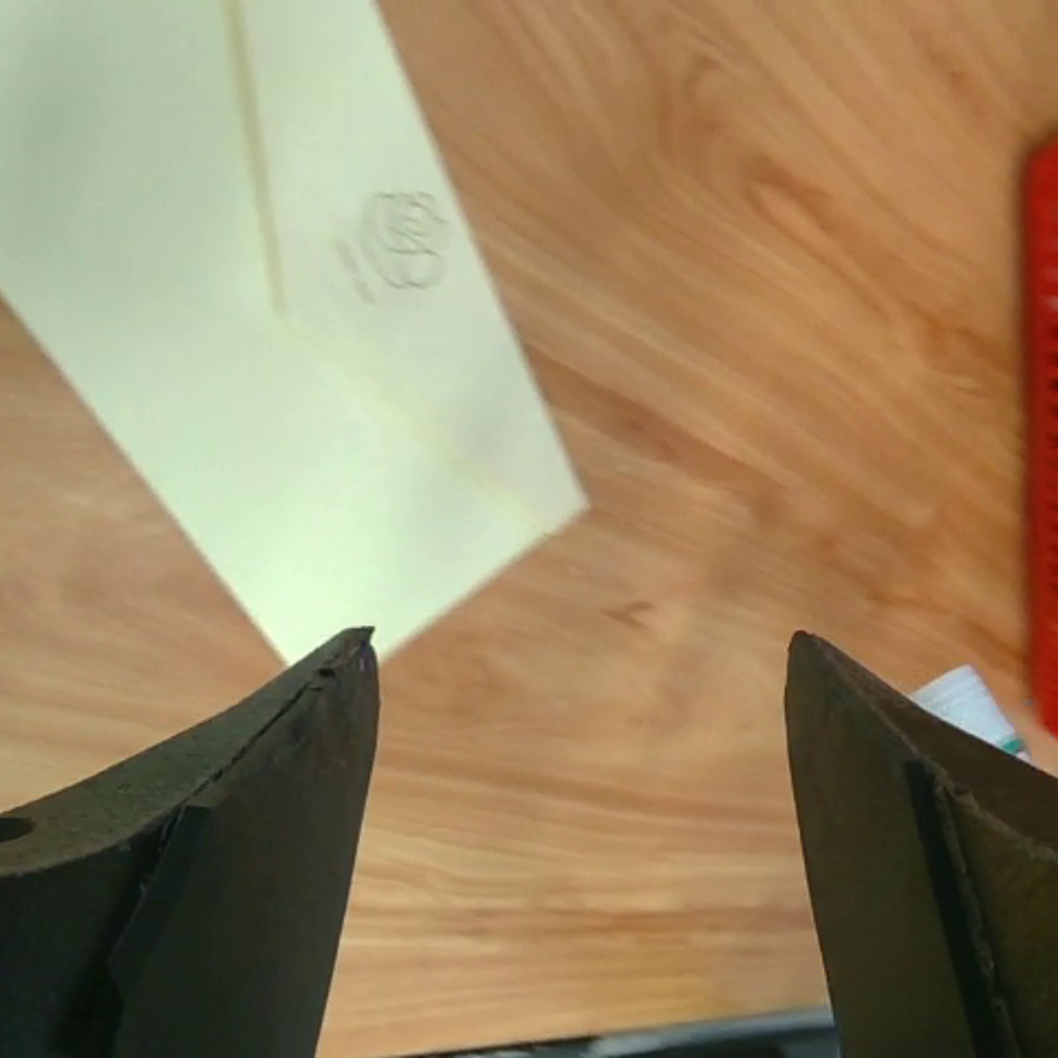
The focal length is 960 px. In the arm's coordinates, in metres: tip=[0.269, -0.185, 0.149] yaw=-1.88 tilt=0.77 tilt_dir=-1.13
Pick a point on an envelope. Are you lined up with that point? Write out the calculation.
Envelope: at (166, 155)
Spot straight below the gripper: (272, 432)
Error right in the image ≈ -0.019 m
Error up in the image ≈ 0.069 m
Image right, in the arm's axes = (cos(yaw), sin(yaw)) = (cos(-1.88), sin(-1.88)) = (-0.304, -0.953)
Image up, in the arm's axes = (-sin(yaw), cos(yaw)) = (0.953, -0.304)
Move = error right × image right + error up × image up = -0.019 × (-0.304, -0.953) + 0.069 × (0.953, -0.304) = (0.072, -0.003) m
Goal = tip + move = (0.269, -0.185) + (0.072, -0.003) = (0.341, -0.188) m
Length of the move = √(0.072² + (-0.003)²) = 0.072 m
Lined up (within 0.02 m)? 0.072 ≥ 0.02, so no
